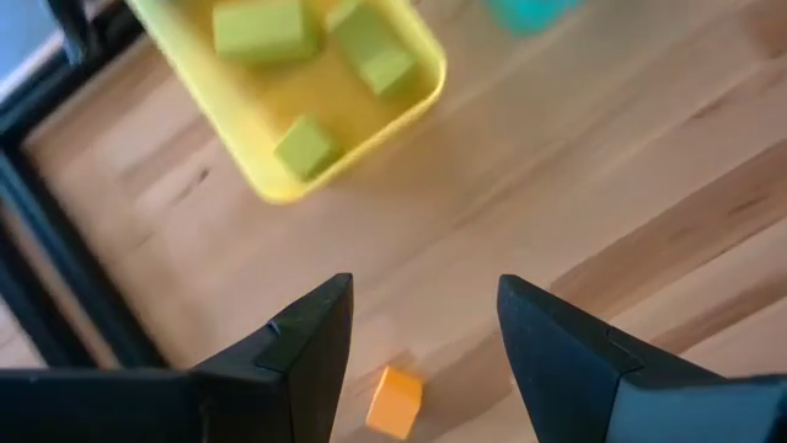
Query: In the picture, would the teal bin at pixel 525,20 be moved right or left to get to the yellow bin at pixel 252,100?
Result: left
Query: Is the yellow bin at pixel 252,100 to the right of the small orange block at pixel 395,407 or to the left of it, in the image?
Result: left
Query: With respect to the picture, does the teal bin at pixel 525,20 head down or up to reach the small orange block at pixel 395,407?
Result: down
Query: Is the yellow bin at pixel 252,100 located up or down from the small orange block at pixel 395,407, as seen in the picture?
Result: up
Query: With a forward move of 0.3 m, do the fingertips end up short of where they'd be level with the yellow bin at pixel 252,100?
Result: no
